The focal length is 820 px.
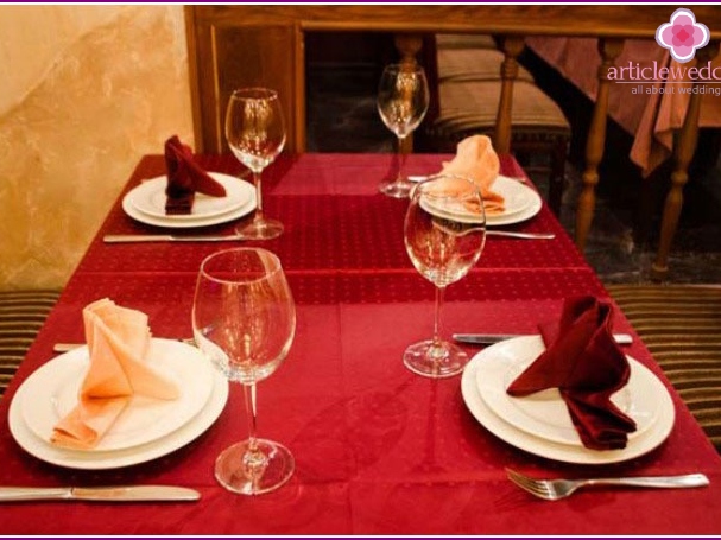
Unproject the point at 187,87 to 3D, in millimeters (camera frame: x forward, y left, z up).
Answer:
(1895, 403, 425)

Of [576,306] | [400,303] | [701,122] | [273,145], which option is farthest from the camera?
[701,122]

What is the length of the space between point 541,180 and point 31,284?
241 centimetres

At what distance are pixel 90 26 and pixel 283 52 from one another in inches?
16.8

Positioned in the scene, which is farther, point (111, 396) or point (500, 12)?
point (500, 12)

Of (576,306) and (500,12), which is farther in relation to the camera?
(500,12)

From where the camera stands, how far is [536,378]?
0.87 metres

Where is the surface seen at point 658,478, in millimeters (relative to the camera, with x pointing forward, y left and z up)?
(774, -279, -196)

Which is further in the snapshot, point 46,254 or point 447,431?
point 46,254

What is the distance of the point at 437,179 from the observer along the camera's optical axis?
0.99m

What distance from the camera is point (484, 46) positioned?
3.98 metres

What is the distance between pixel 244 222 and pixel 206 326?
24.1 inches

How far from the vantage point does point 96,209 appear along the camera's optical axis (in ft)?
6.63

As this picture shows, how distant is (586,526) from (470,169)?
747mm

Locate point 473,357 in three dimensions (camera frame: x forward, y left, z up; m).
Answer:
(0.95, -0.13, -0.10)

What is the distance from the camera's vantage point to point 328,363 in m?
0.96

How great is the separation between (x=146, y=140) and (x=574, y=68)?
238 cm

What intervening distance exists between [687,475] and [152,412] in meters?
0.52

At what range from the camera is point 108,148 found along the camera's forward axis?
1.94 metres

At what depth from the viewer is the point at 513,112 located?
117 inches

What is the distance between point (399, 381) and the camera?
36.7 inches

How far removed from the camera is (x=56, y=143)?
191 centimetres

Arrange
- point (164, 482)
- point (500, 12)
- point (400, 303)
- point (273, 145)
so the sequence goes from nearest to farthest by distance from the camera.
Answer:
point (164, 482) < point (400, 303) < point (273, 145) < point (500, 12)
